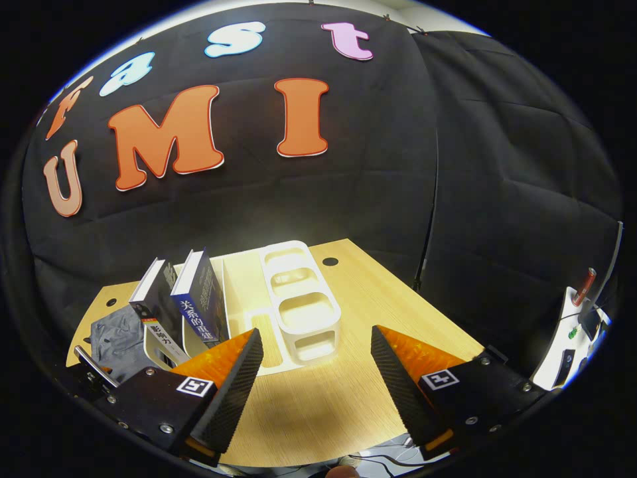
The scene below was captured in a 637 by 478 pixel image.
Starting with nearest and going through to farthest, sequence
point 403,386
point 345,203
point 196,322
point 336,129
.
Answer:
1. point 403,386
2. point 196,322
3. point 336,129
4. point 345,203

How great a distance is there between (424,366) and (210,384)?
0.323ft

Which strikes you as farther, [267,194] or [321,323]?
[267,194]

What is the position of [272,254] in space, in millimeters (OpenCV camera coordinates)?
(-92, 35, 418)

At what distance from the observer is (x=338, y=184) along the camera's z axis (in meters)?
0.645

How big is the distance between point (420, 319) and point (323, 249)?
428 mm

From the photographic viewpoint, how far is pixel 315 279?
0.358 metres

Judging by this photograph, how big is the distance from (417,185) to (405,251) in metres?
0.316

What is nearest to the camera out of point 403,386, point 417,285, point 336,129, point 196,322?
point 403,386

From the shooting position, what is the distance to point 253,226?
625mm

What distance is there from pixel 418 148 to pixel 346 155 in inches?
11.55

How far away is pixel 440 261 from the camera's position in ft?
2.471

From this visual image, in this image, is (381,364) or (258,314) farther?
(258,314)

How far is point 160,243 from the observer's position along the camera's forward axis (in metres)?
0.539

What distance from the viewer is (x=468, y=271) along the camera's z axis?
64.6cm

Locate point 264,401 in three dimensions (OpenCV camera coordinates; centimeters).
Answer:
(-8.2, 29.4, 23.6)

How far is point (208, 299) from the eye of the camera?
28.1cm

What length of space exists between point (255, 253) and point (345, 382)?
326mm

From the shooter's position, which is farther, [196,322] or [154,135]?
[154,135]

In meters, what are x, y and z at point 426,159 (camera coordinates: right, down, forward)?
(0.412, -0.340, 0.676)

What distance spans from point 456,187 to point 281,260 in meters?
0.640

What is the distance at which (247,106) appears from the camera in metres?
0.414

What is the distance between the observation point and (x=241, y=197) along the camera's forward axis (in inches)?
22.28
